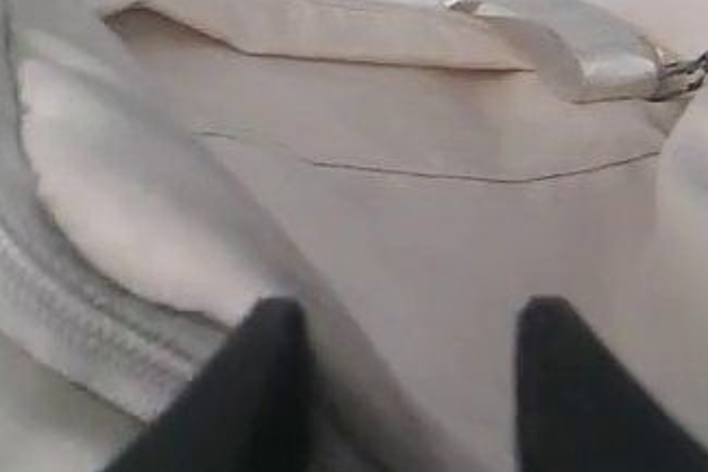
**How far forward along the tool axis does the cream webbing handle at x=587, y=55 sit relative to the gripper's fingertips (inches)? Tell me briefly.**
The cream webbing handle at x=587, y=55: 11.0in.

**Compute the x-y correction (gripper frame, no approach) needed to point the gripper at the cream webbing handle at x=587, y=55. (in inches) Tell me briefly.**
Shift 2.7in to the right and 2.3in down.

